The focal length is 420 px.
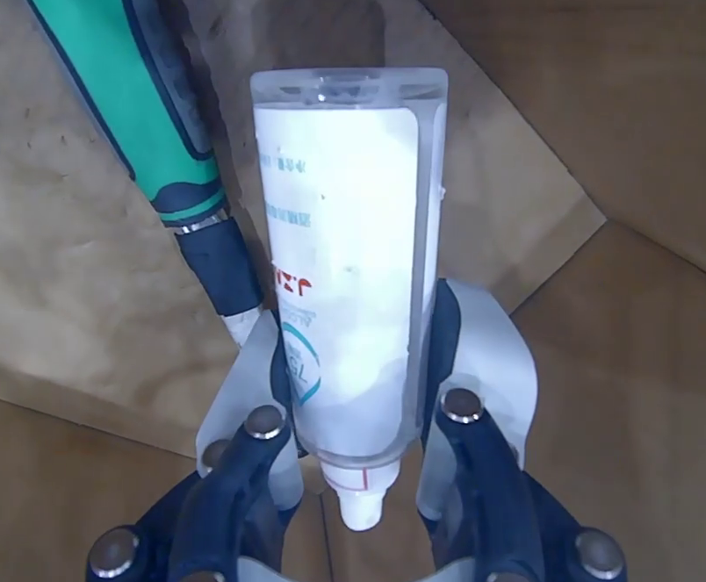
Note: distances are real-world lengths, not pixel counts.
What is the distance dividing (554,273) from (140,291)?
0.587 feet

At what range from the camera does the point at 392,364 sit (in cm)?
9.9

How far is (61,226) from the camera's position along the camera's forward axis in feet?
0.478

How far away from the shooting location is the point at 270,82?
77 mm

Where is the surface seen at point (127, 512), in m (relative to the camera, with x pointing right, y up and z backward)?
(-0.096, -0.094, -0.183)

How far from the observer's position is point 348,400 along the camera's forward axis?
101 millimetres

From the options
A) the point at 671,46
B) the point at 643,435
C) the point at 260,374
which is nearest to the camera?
the point at 671,46

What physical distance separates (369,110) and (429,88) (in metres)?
0.013

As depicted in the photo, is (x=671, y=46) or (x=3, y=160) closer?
(x=671, y=46)

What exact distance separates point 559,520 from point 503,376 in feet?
0.101

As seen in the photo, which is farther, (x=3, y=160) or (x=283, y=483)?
(x=3, y=160)

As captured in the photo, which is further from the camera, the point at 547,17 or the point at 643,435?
the point at 643,435

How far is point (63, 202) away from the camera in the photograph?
0.141m

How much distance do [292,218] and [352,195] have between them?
14 mm

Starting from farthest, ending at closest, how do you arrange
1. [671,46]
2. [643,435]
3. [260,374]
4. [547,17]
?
1. [643,435]
2. [260,374]
3. [547,17]
4. [671,46]

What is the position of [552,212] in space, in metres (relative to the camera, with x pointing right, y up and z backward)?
(0.085, 0.033, -0.175)

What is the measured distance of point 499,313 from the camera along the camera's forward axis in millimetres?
107

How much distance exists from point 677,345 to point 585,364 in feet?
0.112

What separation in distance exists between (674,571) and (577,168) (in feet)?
0.438

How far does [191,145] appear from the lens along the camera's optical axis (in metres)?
0.122

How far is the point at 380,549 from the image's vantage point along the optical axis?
0.206 meters

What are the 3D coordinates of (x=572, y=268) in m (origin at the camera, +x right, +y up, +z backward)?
(0.101, 0.010, -0.190)

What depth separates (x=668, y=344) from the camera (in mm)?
145
